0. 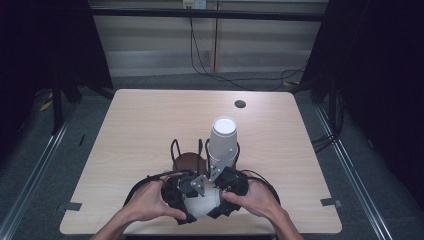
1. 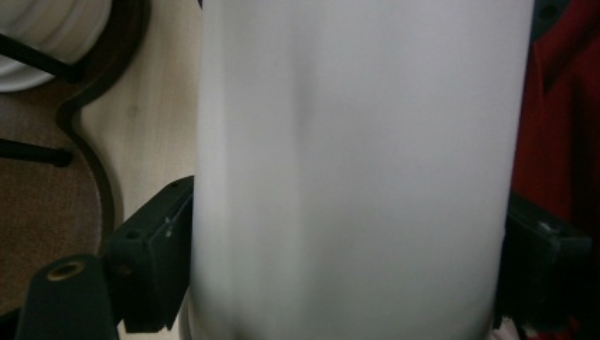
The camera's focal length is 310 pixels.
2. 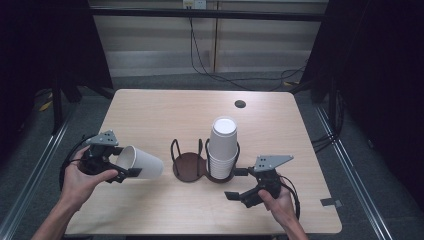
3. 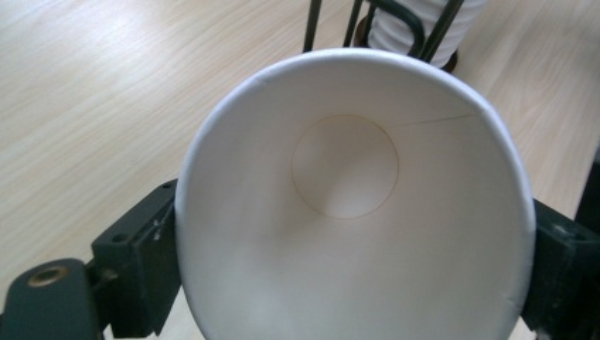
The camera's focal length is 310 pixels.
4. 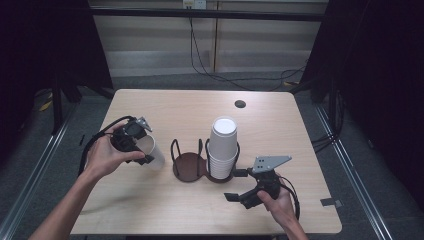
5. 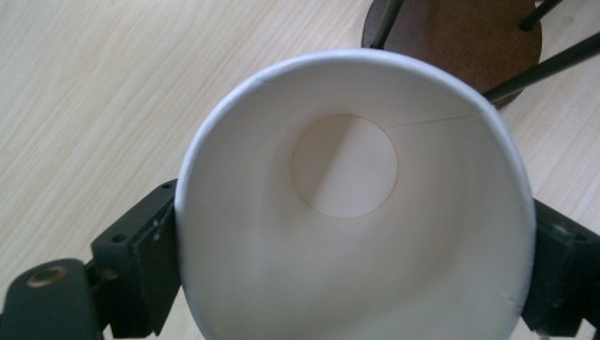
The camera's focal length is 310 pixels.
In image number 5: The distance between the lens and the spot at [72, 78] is twenty-two centimetres.
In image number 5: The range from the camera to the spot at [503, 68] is nineteen centimetres.
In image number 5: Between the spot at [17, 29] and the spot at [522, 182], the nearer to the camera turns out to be the spot at [522, 182].
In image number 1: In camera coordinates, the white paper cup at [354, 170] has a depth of five centimetres.
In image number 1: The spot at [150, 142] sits fifteen centimetres from the camera.
